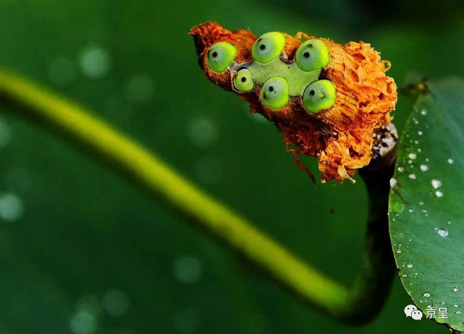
<question>how far away is the lotus seed pod located at 288,101 from the camera in this shot
Measure in centimeters. Answer in a sentence.</question>
<answer>The depth at the lotus seed pod located at 288,101 is 31.7 centimetres.</answer>
<question>With the green lotus seed located at 319,95 as zero, what's the depth of the spot at 281,275 (centimeters)? Answer in a sentence.</question>
<answer>The difference in camera distance, the spot at 281,275 minus the green lotus seed located at 319,95, is 11.5 centimetres.</answer>
<question>Give me the range from the camera to the spot at 355,158. Measure in centimeters. Answer in a sentence.</question>
<answer>The z-distance from the camera to the spot at 355,158 is 33.5 centimetres.</answer>
<question>What is the distance between the camera and the spot at 411,144 (centimeters)? Answer in a sentence.</question>
<answer>From the viewpoint of this photo, the spot at 411,144 is 36.0 centimetres away.</answer>
<question>Distance of the spot at 288,47 from the lens (centimeters)? Answer in a sentence.</question>
<answer>Looking through the camera, the spot at 288,47 is about 32.0 centimetres away.</answer>
<question>Judging from the image, how far is the green lotus seed located at 319,95 from the lotus seed pod located at 288,101 (centimeters)? Answer in a sentence.</question>
<answer>The segment joining the green lotus seed located at 319,95 and the lotus seed pod located at 288,101 has a length of 1.3 centimetres.</answer>
